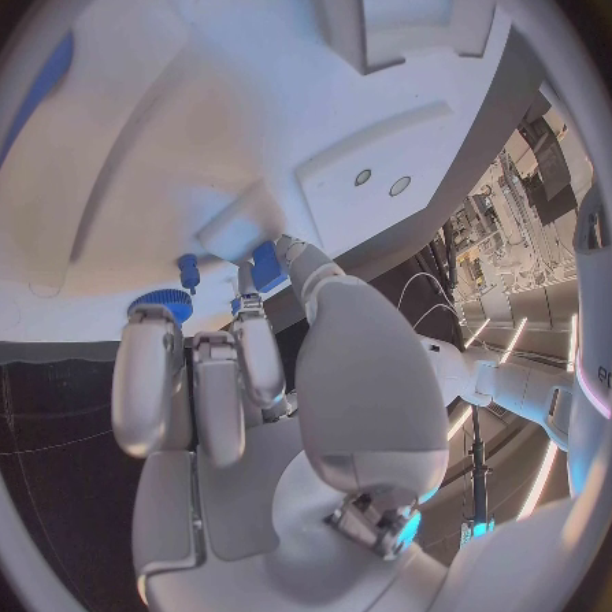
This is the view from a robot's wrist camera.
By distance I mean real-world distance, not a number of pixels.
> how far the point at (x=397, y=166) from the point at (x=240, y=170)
The distance is about 10.8 cm.
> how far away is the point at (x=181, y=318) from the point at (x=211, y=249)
About 7.4 cm.
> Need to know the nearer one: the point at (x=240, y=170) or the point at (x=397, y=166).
The point at (x=240, y=170), it seems.
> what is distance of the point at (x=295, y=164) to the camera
Roughly 9.0 cm.
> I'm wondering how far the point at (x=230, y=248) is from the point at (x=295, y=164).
Best guess: 6.1 cm.
